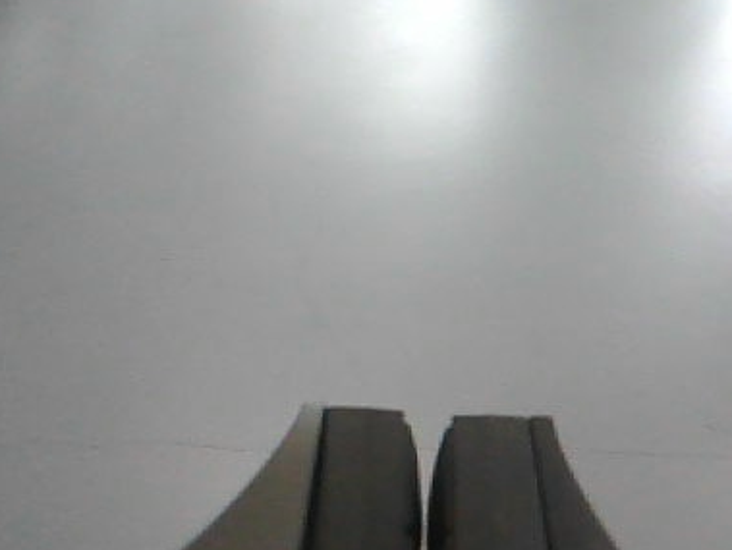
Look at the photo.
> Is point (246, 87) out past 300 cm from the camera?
No.
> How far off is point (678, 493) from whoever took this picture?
Approx. 121.7 cm.
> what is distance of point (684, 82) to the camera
Approx. 202.5 cm.
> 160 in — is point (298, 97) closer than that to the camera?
Yes.
